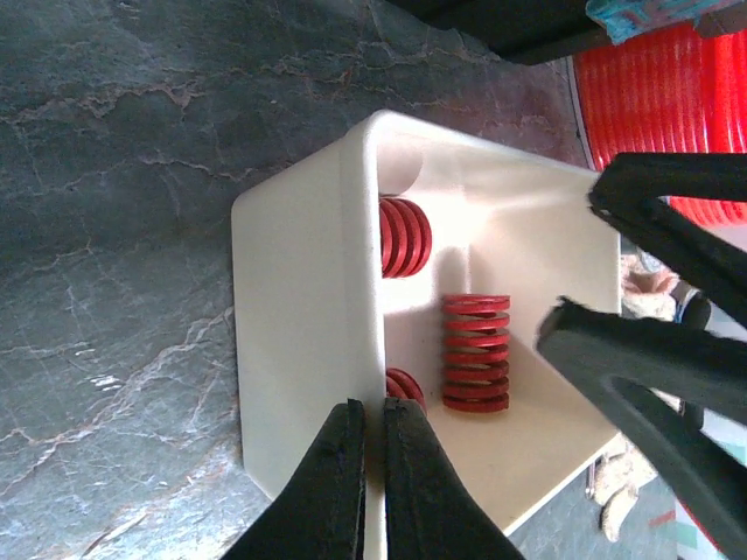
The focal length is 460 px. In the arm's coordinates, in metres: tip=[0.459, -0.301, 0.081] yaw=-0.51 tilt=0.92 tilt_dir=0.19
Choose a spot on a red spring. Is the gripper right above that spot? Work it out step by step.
Red spring: pixel (475, 320)
Spot straight below the gripper: (283, 419)
Error right in the picture ≈ 0.102 m
Error up in the picture ≈ 0.027 m
Picture right, in the arm's axes = (cos(yaw), sin(yaw)) = (cos(-0.51), sin(-0.51)) = (0.873, -0.488)
Picture up, in the arm's axes = (-sin(yaw), cos(yaw)) = (0.488, 0.873)
Move = error right * picture right + error up * picture up = 0.102 * (0.873, -0.488) + 0.027 * (0.488, 0.873) = (0.102, -0.026) m
Target = tip + move = (0.459, -0.301) + (0.102, -0.026) = (0.561, -0.327) m
Distance to move = sqrt(0.102^2 + (-0.026)^2) = 0.105 m
Lined up (within 0.02 m)? 0.105 >= 0.02, so no
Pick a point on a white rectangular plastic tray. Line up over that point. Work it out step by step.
White rectangular plastic tray: pixel (322, 323)
Spot straight below the gripper: (283, 419)
Error right in the picture ≈ -0.007 m (measured in the arm's xy plane; from this camera angle, the point appears right of the landing spot)
Error up in the picture ≈ 0.026 m
Picture right, in the arm's axes = (cos(yaw), sin(yaw)) = (cos(-0.51), sin(-0.51)) = (0.873, -0.488)
Picture up, in the arm's axes = (-sin(yaw), cos(yaw)) = (0.488, 0.873)
Move = error right * picture right + error up * picture up = -0.007 * (0.873, -0.488) + 0.026 * (0.488, 0.873) = (0.007, 0.026) m
Target = tip + move = (0.459, -0.301) + (0.007, 0.026) = (0.466, -0.275) m
Distance to move = sqrt(0.007^2 + 0.026^2) = 0.027 m
Lined up before the move (within 0.02 m)? 0.027 >= 0.02, so no
